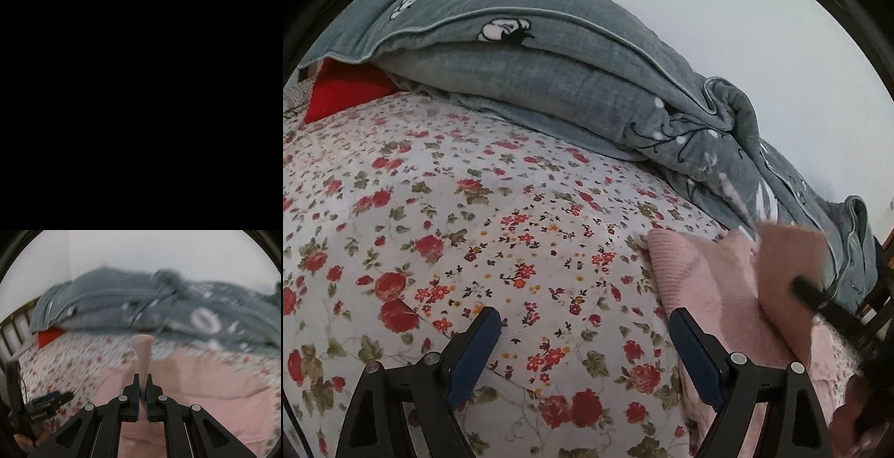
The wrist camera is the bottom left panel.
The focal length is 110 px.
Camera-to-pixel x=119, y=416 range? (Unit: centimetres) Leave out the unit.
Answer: 6.2
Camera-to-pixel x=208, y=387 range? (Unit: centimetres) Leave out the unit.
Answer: 18.1
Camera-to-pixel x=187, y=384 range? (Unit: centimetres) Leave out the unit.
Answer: 20.0
